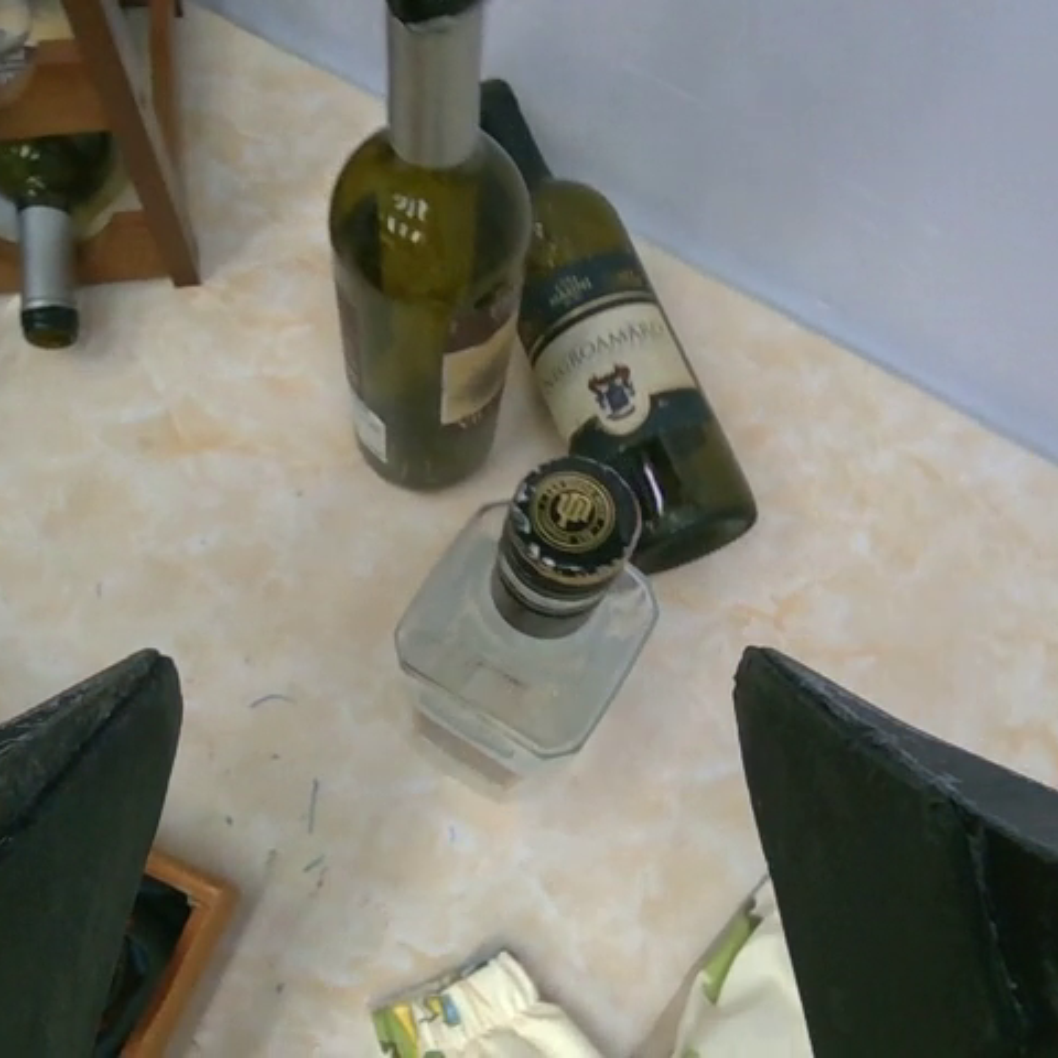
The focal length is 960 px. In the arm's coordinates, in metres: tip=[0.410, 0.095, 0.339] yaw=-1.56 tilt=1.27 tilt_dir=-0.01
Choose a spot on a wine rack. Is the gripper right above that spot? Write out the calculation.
Wine rack: at (89, 87)
Spot straight below the gripper: (409, 847)
Error right in the image ≈ -0.153 m
Error up in the image ≈ 0.301 m
Image right, in the arm's axes = (cos(yaw), sin(yaw)) = (cos(-1.56), sin(-1.56)) = (0.011, -1.000)
Image up, in the arm's axes = (-sin(yaw), cos(yaw)) = (1.000, 0.011)
Move = error right × image right + error up × image up = -0.153 × (0.011, -1.000) + 0.301 × (1.000, 0.011) = (0.299, 0.156) m
Target = tip + move = (0.410, 0.095) + (0.299, 0.156) = (0.709, 0.251) m
Length of the move = √(0.299² + 0.156²) = 0.337 m
Lined up (within 0.02 m)? 0.337 ≥ 0.02, so no
